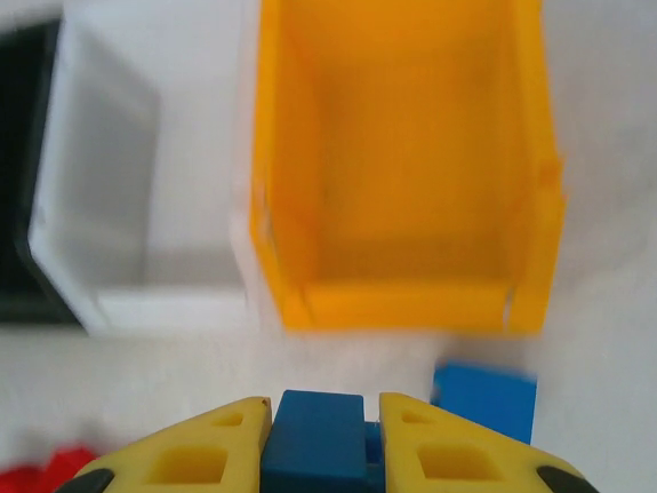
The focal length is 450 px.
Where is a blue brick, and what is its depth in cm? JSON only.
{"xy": [496, 398], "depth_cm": 19.4}
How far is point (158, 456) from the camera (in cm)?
6.9
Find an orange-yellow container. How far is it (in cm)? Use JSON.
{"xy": [407, 200], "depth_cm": 25.1}
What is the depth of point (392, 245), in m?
0.248
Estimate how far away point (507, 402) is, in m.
0.193
